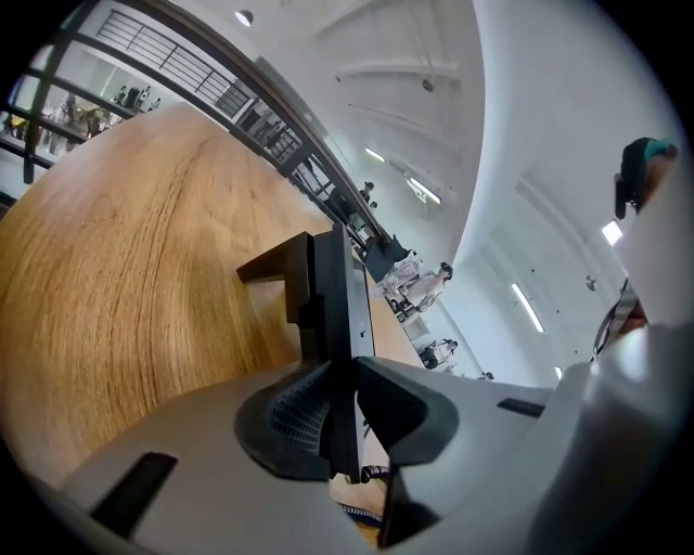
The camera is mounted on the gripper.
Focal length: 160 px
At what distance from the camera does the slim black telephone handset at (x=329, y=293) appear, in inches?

about 3.9 inches

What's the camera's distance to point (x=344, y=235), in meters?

about 0.105 meters

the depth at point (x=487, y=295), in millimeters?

about 3647 millimeters

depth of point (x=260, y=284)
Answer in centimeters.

about 17.2 centimeters

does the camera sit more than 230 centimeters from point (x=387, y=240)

no

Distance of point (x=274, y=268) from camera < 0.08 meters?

no

